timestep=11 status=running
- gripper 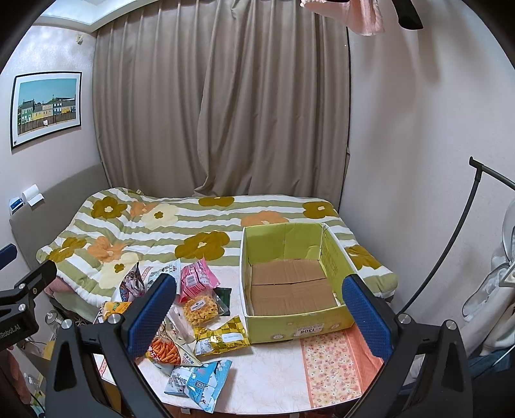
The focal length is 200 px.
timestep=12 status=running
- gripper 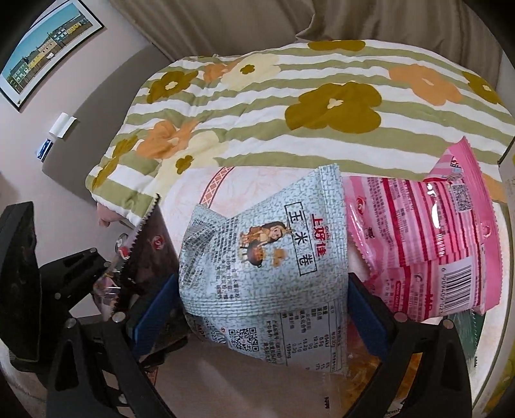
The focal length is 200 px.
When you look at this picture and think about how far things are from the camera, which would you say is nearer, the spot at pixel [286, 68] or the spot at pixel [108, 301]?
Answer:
spot at pixel [108, 301]
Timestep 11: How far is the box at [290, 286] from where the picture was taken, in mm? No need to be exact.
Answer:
475
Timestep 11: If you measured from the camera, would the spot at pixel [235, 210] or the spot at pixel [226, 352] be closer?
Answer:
spot at pixel [226, 352]
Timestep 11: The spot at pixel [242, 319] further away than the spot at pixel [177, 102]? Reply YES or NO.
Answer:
NO
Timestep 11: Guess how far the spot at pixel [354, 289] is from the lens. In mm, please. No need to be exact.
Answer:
98
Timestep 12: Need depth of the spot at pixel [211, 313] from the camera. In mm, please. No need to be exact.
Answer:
99
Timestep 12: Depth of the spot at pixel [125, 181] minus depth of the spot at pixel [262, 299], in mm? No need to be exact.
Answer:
418
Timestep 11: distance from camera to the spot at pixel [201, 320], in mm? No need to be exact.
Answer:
380
